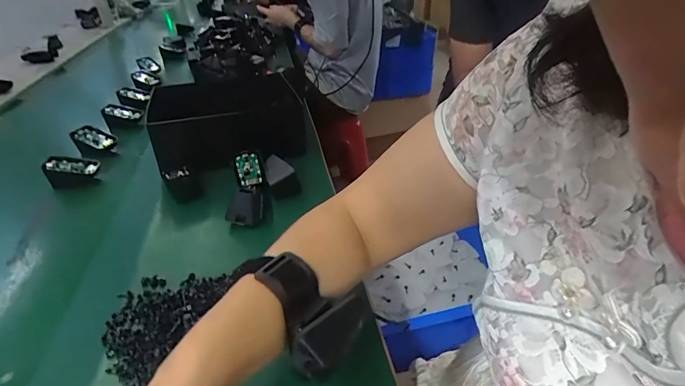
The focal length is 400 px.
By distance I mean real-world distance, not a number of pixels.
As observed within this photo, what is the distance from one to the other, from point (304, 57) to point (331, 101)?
0.184m

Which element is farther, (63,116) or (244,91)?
(63,116)

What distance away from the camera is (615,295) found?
7.17 inches

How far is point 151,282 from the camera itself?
0.418 meters

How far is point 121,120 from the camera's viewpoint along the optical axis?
73.1cm

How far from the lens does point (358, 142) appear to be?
1.502 m

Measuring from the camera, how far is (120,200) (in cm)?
61.9

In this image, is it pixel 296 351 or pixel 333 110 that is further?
pixel 333 110

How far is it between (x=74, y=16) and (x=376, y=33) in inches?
46.39

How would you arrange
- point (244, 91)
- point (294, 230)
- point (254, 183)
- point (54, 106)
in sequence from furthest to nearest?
point (54, 106) → point (244, 91) → point (254, 183) → point (294, 230)

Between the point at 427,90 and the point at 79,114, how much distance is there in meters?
1.323

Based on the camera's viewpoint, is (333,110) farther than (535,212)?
Yes

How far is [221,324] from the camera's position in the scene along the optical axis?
0.795 feet

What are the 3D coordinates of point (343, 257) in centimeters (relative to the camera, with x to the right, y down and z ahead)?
(0.1, 5.3, 33.2)

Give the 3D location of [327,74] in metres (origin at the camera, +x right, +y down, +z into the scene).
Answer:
(-0.047, -0.365, 1.230)

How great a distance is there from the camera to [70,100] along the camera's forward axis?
1.248m

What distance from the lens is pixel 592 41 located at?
16.8cm

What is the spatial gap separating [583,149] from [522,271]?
7.4 cm

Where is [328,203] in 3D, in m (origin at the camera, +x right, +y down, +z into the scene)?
(-0.012, 0.009, 0.348)

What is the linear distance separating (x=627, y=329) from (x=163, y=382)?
0.759 feet

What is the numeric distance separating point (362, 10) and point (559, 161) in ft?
3.304

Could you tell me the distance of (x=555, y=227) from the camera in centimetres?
22.3

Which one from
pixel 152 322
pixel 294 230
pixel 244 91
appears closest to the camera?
pixel 294 230
